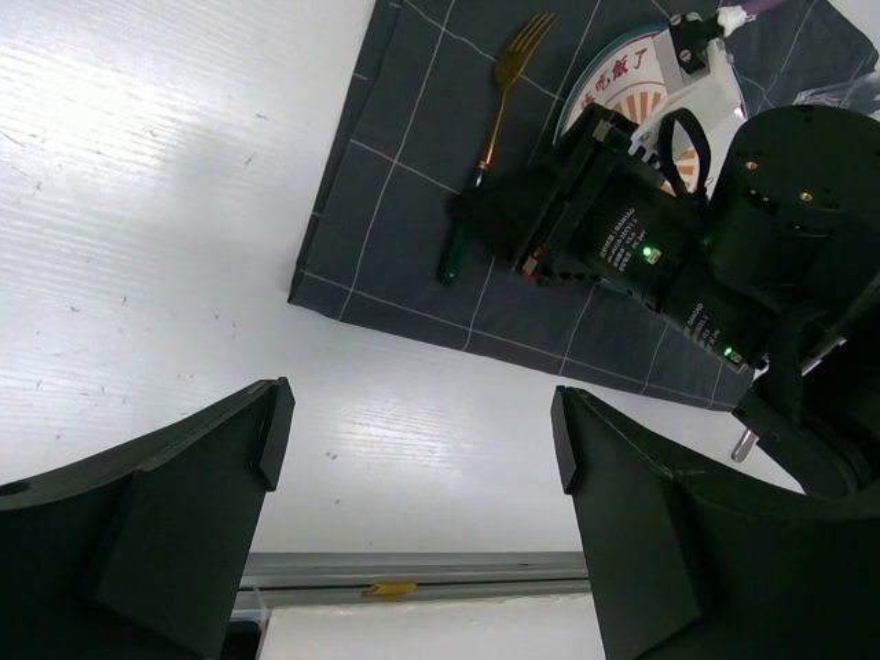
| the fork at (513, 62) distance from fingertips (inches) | 11.7 |
